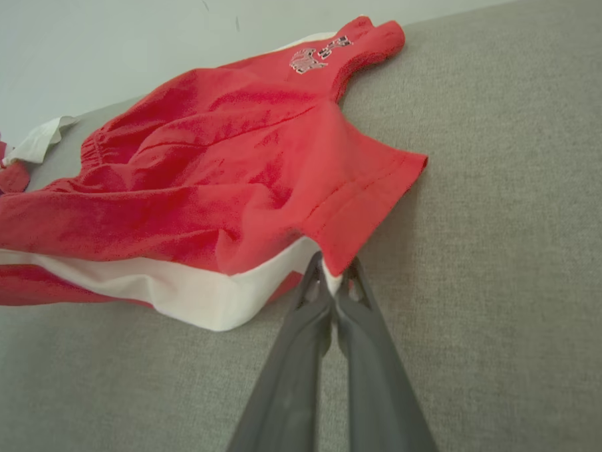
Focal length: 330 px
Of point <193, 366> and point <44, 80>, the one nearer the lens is point <193, 366>.
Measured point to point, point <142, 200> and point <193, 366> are 4 inches apart.
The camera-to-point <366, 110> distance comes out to 9 inches.
